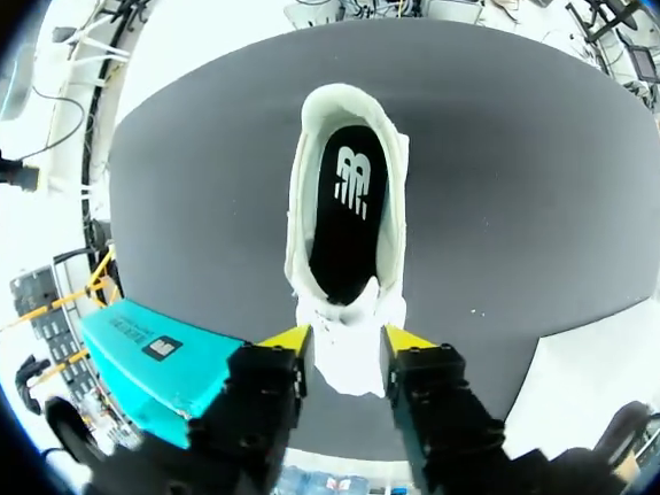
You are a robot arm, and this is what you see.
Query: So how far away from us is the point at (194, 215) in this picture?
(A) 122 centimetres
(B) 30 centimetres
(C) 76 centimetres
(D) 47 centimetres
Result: B
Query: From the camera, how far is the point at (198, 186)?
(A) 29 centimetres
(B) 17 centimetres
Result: A
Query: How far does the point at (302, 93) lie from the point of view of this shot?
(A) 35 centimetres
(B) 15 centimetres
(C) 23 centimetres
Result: C
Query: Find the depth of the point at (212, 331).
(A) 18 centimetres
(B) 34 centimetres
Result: B
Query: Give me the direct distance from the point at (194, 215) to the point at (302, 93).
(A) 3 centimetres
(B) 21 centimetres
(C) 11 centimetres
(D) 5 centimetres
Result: B
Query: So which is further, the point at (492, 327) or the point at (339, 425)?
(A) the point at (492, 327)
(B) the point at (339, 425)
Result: B
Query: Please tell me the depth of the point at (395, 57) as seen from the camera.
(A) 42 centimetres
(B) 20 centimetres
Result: B
